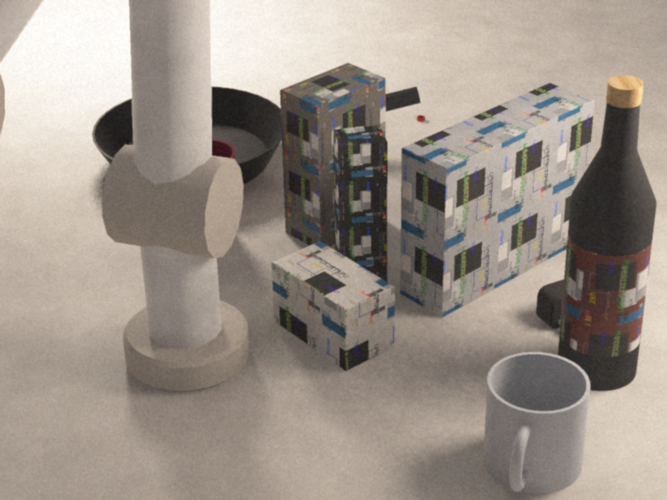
More than 2.4 m between the camera and pixel x=139, y=376? Yes or no?
no
Which object, the mug @ x=531, y=436 or pixel x=275, y=288, has more distance to the camera?
The more distant is pixel x=275, y=288.
Judge whether the box @ x=491, y=196 lies more than 2 m away from the camera. Yes or no?
no
Need depth of the bottle @ x=609, y=249 from the camera.
Maybe 1.23 m.
Which lies at a shorter distance from the camera: pixel x=228, y=94 or pixel x=356, y=274?
Pixel x=356, y=274 is closest.
Is pixel x=67, y=57 in front of pixel x=355, y=191, as seen from the camera? Yes or no?
no
Tell me the distance between the camera and pixel x=285, y=132.
Somewhere near 1.50 m.
